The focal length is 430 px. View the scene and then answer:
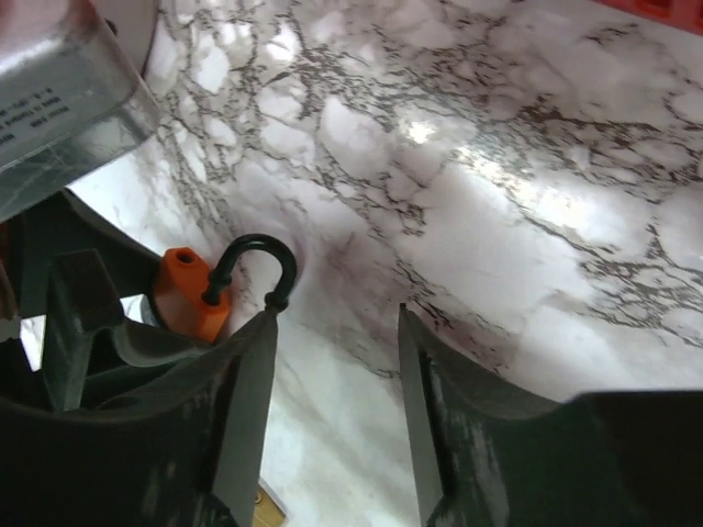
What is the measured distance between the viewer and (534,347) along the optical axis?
142 mm

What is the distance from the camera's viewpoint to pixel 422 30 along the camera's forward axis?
0.16 metres

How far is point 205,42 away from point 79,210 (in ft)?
0.36

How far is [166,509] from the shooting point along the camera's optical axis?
67 mm

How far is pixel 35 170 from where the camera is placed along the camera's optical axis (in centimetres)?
6.8

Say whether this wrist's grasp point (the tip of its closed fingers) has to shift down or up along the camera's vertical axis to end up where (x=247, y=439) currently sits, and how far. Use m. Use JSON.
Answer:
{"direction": "down", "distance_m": 0.024}

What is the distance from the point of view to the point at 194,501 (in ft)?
0.24

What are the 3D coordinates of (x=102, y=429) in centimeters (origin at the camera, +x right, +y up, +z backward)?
(-2.8, -1.8, -4.8)

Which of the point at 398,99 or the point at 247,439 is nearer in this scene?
the point at 247,439

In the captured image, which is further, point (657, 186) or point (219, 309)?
point (219, 309)

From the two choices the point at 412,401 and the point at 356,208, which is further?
the point at 356,208

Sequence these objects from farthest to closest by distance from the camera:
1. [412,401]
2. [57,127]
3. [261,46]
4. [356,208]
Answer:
[261,46] → [356,208] → [412,401] → [57,127]

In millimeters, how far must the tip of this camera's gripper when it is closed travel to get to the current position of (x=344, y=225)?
46

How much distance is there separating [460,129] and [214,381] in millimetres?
116

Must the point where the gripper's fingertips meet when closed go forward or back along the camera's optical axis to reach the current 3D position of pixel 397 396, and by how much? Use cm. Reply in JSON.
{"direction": "forward", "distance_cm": 2.0}

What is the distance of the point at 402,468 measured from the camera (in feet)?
0.55

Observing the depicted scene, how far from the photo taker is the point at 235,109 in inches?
8.06

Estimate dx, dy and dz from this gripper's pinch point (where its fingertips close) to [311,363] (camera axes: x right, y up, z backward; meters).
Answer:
(-0.013, -0.023, -0.040)

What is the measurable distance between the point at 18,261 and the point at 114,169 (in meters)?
0.12

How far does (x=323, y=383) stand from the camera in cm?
18.6

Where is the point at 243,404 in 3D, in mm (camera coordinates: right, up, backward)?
(-26, -33, -102)

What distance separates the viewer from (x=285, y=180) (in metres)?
0.19

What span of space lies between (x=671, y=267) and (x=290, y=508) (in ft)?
0.60

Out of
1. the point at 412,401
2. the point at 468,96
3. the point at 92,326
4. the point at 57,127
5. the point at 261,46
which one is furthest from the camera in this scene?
the point at 261,46

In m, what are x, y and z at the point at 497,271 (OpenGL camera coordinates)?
(0.049, -0.002, -0.147)

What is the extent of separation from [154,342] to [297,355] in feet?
0.21

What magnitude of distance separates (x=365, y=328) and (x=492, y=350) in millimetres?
50
